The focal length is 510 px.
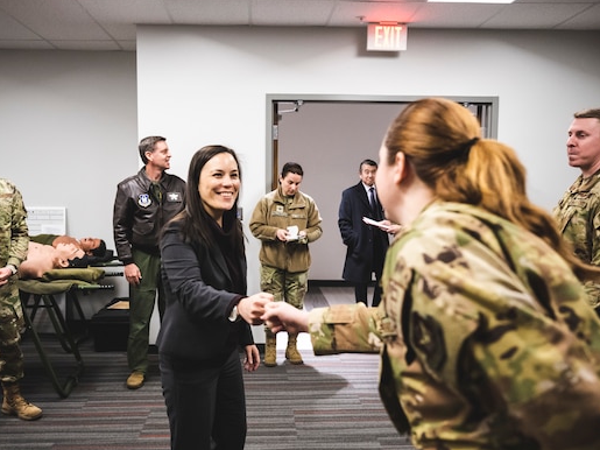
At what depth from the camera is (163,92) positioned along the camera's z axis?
4.10 meters

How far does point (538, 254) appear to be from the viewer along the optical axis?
75 cm

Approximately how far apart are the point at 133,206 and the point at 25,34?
208 cm

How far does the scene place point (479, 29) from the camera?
14.0 ft

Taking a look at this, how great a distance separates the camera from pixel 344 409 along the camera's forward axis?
305cm

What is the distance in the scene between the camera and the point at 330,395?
326cm

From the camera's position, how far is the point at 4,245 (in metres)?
2.75

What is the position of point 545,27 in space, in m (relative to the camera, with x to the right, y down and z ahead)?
(1.97, -1.58, 4.23)

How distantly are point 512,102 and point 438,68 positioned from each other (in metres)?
0.68

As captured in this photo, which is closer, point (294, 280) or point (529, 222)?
point (529, 222)

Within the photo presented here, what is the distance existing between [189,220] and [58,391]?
86.6 inches

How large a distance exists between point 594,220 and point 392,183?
163 centimetres

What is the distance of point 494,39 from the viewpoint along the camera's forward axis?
4.29 meters

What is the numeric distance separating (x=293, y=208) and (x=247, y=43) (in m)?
1.40

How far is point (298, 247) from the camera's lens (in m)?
3.96

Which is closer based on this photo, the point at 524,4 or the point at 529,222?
the point at 529,222

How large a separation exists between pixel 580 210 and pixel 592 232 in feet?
0.34

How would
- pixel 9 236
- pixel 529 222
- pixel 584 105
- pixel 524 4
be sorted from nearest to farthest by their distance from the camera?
pixel 529 222, pixel 9 236, pixel 524 4, pixel 584 105

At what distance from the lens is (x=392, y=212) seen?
1.01 metres

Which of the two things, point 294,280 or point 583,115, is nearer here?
point 583,115

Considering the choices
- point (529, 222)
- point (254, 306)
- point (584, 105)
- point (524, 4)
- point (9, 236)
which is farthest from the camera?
point (584, 105)

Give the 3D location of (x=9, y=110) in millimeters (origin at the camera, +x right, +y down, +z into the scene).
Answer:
(-2787, -1102, 4761)

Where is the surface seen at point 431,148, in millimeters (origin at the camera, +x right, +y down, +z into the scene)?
(228, -132, 901)
